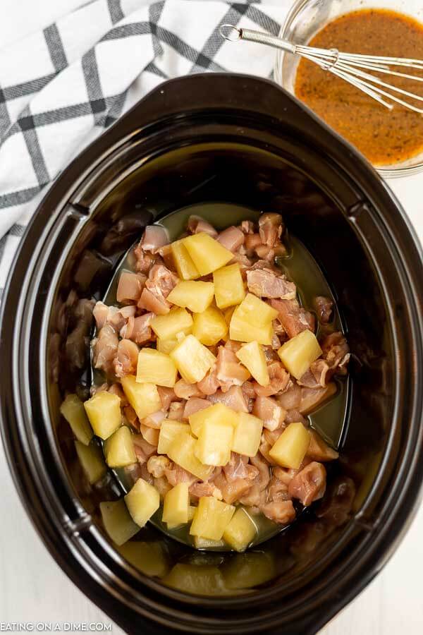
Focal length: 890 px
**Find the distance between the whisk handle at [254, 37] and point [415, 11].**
about 15.3 centimeters

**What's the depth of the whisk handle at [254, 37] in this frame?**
about 70.4 centimeters

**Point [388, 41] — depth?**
about 74.2 centimeters

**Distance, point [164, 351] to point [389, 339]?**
about 19.0 centimeters

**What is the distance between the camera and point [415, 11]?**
about 75.5 centimeters

